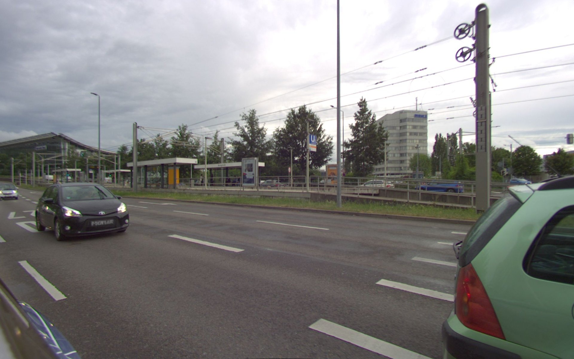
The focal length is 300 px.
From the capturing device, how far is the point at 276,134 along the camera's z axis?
47.1m

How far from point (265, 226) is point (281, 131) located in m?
39.0

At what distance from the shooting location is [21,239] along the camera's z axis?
820cm

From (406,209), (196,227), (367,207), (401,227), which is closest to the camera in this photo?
(401,227)

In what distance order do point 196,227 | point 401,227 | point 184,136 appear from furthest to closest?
point 184,136 → point 196,227 → point 401,227

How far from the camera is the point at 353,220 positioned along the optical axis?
10637 mm

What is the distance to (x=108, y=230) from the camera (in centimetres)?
822

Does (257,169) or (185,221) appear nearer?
(185,221)

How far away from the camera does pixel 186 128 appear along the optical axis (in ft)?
232

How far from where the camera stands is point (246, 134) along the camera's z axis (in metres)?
55.2

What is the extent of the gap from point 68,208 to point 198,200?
12.6 m

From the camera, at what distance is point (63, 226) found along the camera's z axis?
25.2 feet

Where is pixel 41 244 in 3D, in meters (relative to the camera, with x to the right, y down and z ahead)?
(-6.03, 1.60, 7.45)

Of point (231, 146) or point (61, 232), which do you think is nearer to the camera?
point (61, 232)

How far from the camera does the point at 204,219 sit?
11614 mm

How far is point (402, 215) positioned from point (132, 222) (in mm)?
10124

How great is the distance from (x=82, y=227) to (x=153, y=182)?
2351 centimetres

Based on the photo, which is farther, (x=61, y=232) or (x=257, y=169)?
(x=257, y=169)

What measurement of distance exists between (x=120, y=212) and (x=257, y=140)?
1845 inches

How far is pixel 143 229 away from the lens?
371 inches

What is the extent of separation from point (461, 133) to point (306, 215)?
37.0 metres

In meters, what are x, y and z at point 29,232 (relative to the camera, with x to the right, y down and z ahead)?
(-8.06, 1.66, 9.49)

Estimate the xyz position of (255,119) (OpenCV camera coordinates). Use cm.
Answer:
(-524, -1101, 5697)
